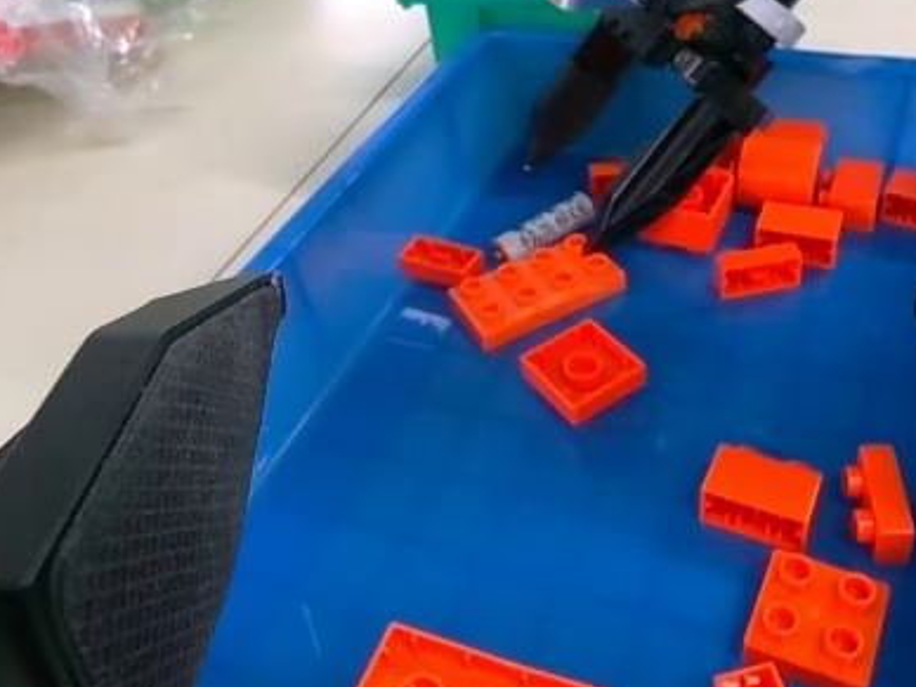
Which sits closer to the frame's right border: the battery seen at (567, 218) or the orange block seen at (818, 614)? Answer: The orange block
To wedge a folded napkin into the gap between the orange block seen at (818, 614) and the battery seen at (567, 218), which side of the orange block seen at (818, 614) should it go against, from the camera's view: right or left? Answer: Left
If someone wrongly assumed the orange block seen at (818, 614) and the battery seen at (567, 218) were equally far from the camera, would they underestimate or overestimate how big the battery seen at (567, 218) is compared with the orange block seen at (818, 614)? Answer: Underestimate
